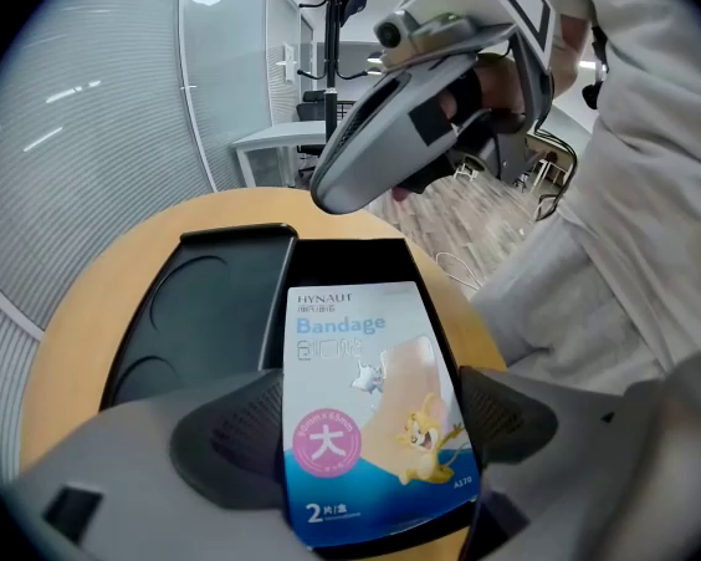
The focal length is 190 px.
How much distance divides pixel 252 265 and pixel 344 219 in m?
0.219

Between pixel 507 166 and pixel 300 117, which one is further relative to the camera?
pixel 300 117

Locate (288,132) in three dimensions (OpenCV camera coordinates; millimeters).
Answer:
(-454, -1036, 1102)

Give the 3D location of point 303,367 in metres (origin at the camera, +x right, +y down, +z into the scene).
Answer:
(-0.023, 0.041, 0.085)

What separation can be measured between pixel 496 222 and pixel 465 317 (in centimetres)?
230.7

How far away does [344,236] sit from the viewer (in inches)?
12.04

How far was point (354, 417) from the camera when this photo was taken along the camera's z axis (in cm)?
7.2

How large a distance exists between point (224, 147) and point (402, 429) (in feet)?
5.222

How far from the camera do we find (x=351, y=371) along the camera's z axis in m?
0.084

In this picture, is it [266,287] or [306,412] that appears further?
[266,287]

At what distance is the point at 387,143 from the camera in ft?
0.216

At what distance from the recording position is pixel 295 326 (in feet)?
0.317

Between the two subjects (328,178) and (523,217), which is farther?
(523,217)

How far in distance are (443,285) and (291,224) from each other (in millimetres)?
279

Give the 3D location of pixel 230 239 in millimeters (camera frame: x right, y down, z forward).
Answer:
(-128, -43, 183)

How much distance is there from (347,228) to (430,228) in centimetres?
158.5

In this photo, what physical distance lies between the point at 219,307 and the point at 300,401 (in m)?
0.106

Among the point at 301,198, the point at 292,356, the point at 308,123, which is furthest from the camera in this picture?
the point at 308,123

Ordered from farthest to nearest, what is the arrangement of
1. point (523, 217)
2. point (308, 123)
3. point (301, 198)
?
point (523, 217), point (308, 123), point (301, 198)

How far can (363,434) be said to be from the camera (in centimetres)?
6.7

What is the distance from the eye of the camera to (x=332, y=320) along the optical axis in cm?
9.8

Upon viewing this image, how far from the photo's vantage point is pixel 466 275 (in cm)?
124.8

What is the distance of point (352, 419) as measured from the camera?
7.1 cm
